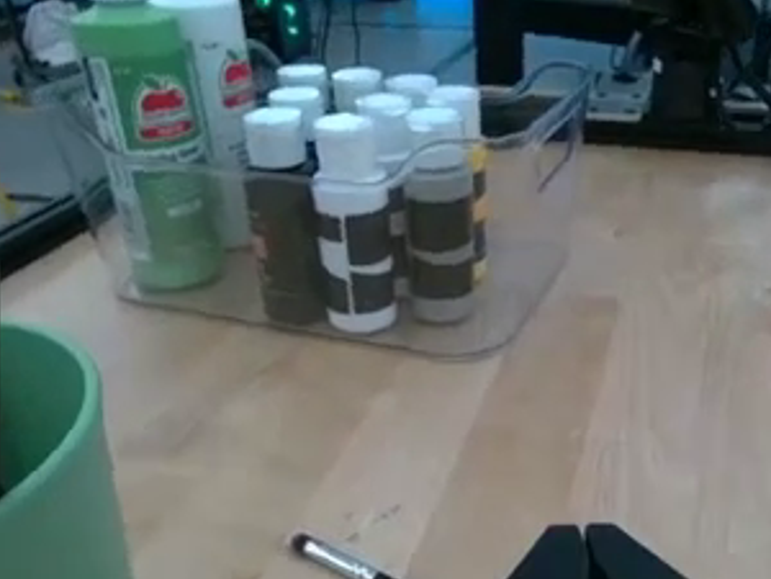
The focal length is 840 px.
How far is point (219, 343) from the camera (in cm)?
40.8
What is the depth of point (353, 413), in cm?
35.8
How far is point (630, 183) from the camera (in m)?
0.597
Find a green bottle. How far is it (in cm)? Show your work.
Position in the image: (129, 42)
Opposite edges: (98, 125), (196, 102)
Size in pixels = sqrt((196 - 98)^2 + (125 - 102)^2) = 101 px
Actual size: about 4.7 cm
Distance = focal length * actual size / size in pixels = 840 * 4.7 / 101 = 39.1 cm
